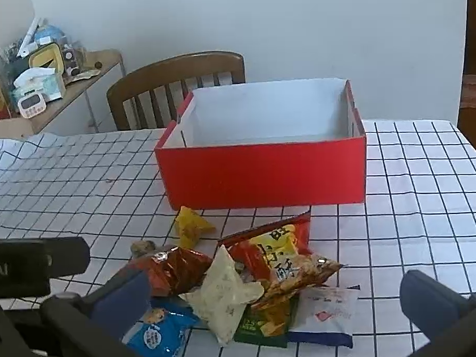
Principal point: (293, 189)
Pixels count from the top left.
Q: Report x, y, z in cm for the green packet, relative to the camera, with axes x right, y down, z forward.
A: (-1.7, 14.6, 37.3)
